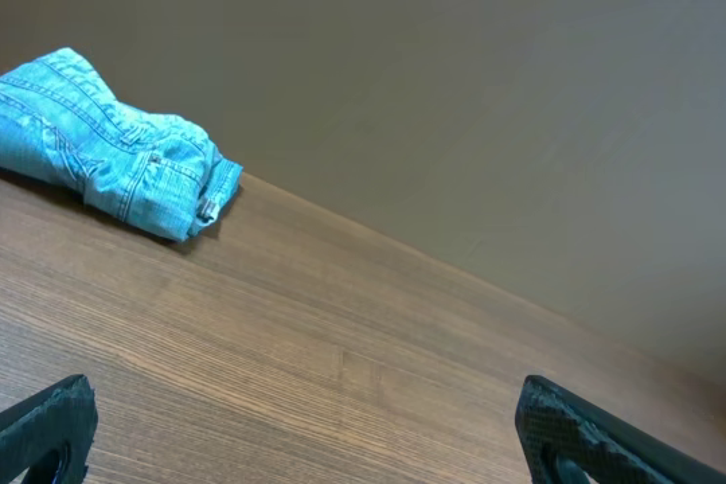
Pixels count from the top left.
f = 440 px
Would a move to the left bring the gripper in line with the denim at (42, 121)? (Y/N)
Y
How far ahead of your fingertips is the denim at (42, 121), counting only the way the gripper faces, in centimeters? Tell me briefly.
The axial distance from the jaws to the denim at (42, 121) is 32.0 centimeters.
